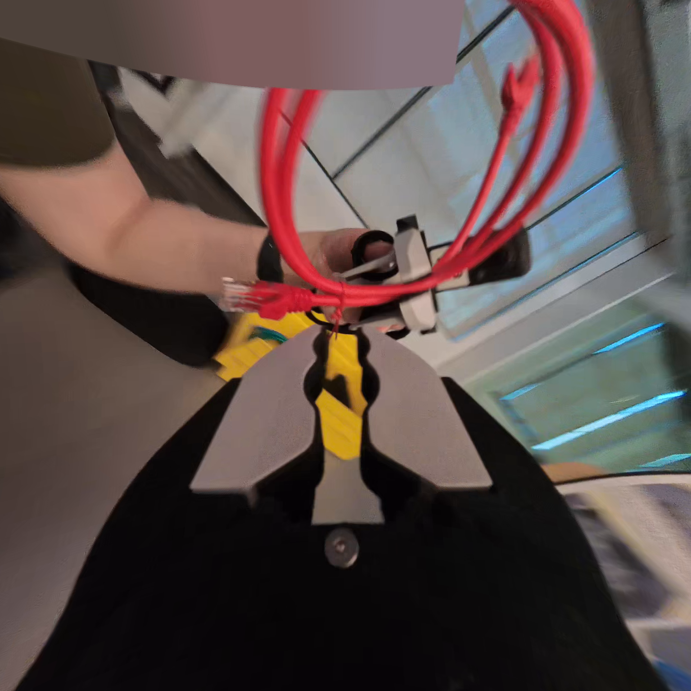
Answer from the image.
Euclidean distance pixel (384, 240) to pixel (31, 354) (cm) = 31.7
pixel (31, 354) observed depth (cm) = 25.2
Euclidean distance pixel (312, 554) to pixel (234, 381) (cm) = 6.0
